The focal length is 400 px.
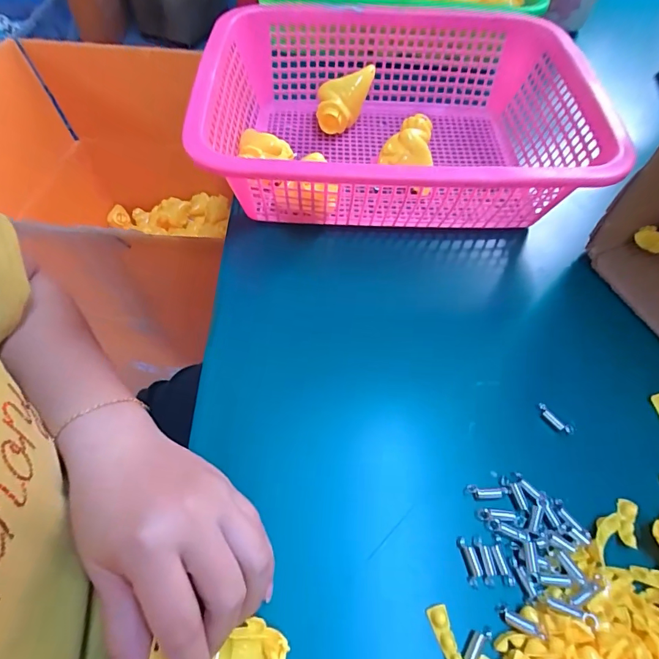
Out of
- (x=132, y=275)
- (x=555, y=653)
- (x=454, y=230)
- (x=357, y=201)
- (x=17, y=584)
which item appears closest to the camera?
(x=17, y=584)

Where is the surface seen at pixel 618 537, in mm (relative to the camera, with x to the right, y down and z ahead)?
(182, 130, 255)

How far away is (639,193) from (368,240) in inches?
8.74

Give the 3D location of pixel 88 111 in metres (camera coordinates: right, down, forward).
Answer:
(-0.478, -0.432, 0.785)

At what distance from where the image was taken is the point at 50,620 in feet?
0.655

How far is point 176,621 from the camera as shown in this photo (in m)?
0.181

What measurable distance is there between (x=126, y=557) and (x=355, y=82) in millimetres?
449

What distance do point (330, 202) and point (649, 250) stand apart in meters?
0.281

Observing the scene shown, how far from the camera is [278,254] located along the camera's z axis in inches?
15.85

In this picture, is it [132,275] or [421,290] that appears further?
[132,275]

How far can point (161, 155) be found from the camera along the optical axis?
0.825 metres

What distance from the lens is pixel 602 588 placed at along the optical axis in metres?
0.230

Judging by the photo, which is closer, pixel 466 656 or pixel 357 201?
pixel 466 656

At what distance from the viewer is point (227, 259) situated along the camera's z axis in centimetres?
41.4

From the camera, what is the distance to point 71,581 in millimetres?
215

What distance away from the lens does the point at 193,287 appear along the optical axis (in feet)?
1.741

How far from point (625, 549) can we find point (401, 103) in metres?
0.480

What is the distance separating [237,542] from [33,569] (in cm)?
9.8

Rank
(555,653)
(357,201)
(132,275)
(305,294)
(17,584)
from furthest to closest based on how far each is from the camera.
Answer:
1. (132,275)
2. (305,294)
3. (357,201)
4. (555,653)
5. (17,584)

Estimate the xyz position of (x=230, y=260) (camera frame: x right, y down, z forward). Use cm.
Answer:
(-10.3, -7.1, 41.4)

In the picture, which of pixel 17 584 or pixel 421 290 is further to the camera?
pixel 421 290

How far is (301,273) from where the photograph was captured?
41.5 centimetres
